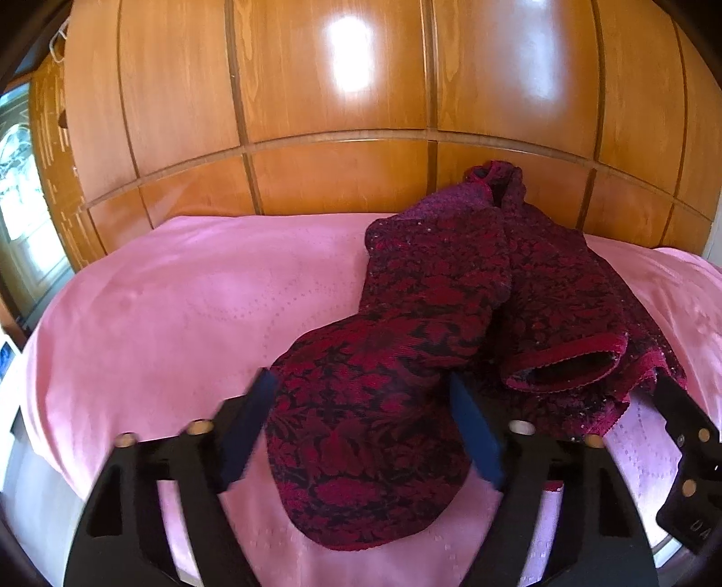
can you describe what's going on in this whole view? a dark red and black patterned garment lies bunched up on a pink cover, with a shiny wooden panelled surface behind it. two dark gripper fingers with bluish tips reach in from the bottom, and there's a bright window or glass door off to the left.
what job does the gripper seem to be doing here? it looks like it's handling a crumpled garment on a bed, maybe to fold or straighten it.
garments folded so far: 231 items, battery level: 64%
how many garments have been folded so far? 231 items
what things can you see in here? patterned garment, pink cover, wooden panels, gripper fingers, bright window or glass door
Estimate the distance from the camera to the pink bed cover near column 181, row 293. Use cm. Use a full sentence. Relative to the camera, the pink bed cover near column 181, row 293 sits at a depth of 32.1 cm.
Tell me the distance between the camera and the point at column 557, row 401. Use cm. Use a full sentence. From the look of it, the point at column 557, row 401 is 14.1 cm from the camera.
